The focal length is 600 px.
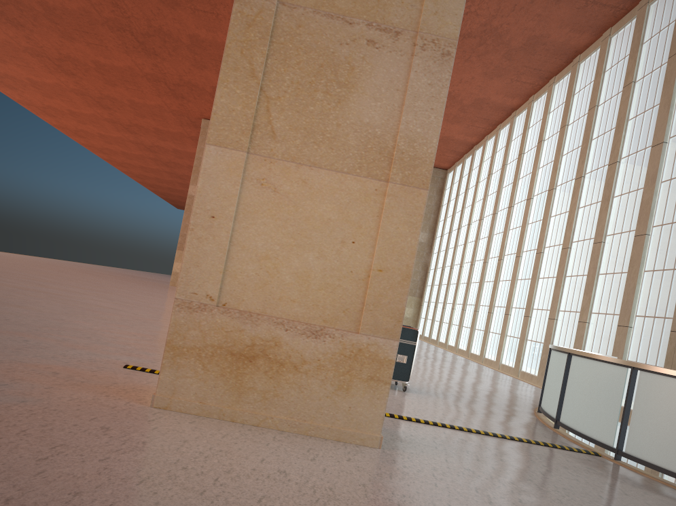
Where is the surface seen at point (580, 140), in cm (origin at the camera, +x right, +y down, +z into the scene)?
(1224, -565, 3070)

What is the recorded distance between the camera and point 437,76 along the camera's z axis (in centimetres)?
825

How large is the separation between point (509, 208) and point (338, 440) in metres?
34.0

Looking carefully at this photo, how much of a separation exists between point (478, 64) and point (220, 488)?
35.5m

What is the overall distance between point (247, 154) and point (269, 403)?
3310mm

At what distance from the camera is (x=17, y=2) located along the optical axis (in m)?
41.7

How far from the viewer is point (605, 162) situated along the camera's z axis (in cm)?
2732

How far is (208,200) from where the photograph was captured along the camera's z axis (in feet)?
26.2

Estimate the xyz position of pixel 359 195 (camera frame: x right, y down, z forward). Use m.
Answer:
(0.29, -0.76, 8.11)

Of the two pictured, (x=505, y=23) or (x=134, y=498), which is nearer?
(x=134, y=498)

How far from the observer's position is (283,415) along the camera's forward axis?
7827 mm

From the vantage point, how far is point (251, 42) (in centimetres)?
814

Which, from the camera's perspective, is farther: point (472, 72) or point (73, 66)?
point (73, 66)

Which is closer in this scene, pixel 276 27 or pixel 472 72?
pixel 276 27

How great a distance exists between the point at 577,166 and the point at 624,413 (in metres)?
22.4

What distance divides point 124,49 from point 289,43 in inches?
1700

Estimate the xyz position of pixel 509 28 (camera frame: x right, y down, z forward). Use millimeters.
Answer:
(8833, -11585, 31790)

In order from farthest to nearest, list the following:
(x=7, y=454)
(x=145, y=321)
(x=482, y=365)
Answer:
(x=482, y=365) > (x=145, y=321) > (x=7, y=454)

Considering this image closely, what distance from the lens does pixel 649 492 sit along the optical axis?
8317 mm

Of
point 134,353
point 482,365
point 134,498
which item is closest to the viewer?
point 134,498

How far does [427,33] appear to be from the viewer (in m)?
8.28

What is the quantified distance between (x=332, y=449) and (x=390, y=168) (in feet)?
12.3

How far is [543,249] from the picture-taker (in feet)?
106
